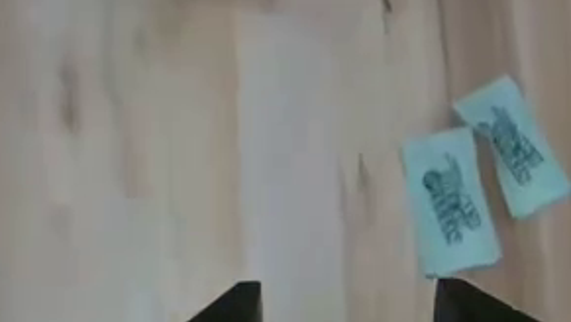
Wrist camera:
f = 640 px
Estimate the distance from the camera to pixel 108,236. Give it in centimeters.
~29.1 cm
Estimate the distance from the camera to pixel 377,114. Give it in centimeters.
~29.3 cm
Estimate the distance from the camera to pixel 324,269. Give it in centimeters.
~28.0 cm
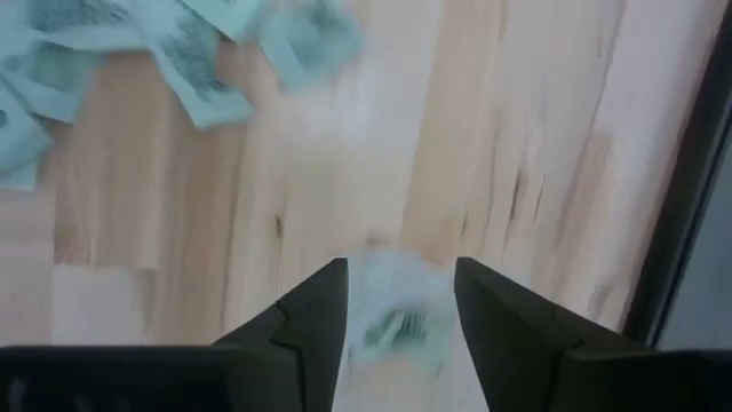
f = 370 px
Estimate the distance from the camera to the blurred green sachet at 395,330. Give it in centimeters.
~24.2 cm
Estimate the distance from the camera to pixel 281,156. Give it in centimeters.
~19.6 cm
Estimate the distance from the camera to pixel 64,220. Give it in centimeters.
~17.1 cm
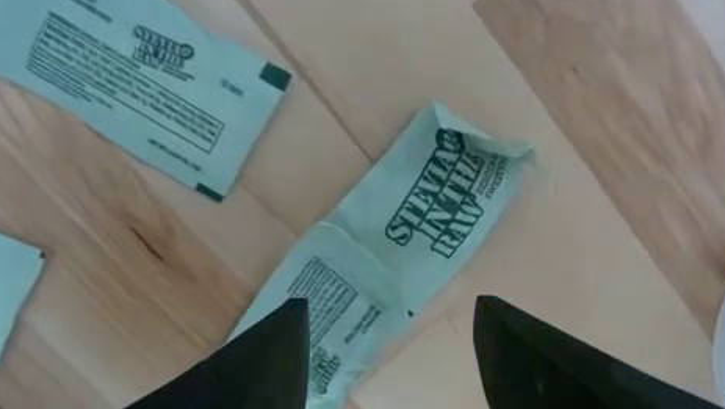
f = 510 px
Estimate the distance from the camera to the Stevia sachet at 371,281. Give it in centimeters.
~12.5 cm
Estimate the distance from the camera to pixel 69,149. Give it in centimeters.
~11.5 cm
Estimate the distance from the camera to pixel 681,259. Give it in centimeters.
~14.2 cm
